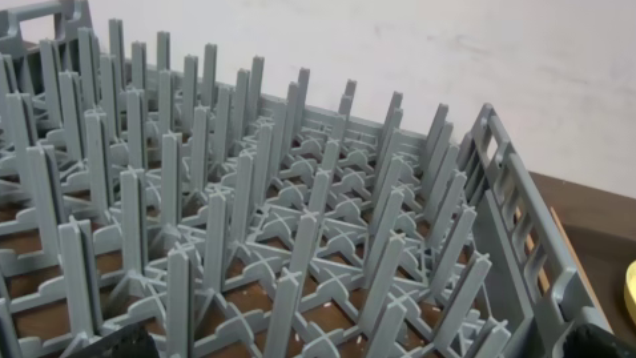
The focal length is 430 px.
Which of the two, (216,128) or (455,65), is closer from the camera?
(216,128)

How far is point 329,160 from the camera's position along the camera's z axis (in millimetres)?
425

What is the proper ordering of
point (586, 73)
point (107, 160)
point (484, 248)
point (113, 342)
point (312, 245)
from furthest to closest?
1. point (586, 73)
2. point (484, 248)
3. point (107, 160)
4. point (312, 245)
5. point (113, 342)

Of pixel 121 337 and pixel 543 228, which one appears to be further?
pixel 543 228

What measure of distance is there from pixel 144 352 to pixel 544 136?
0.60 meters

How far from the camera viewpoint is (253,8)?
1.825 ft

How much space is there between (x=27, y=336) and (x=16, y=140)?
0.17 meters

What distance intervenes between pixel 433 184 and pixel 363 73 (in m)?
0.20

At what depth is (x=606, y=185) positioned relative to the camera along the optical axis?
23.09 inches

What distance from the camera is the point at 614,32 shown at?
1.647 ft

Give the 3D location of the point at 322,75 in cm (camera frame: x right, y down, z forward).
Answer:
(0.7, -13.7, 58.1)

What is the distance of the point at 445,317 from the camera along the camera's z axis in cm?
27.7

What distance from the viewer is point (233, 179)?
1.336 ft

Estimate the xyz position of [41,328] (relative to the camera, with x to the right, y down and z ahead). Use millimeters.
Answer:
(-160, 87, 261)

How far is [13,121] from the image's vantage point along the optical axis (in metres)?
0.36

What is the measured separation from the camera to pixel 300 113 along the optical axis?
1.726ft

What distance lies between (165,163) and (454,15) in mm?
394

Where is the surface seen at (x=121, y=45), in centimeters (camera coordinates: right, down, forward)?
(-22.0, -15.0, 51.2)

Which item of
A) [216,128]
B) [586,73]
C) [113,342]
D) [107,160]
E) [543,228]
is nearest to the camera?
[113,342]

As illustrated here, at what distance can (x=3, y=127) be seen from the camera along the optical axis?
41.9cm

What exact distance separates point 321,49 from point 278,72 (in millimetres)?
65

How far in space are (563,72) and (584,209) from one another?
7.03 inches

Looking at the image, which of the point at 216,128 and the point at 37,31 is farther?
the point at 37,31
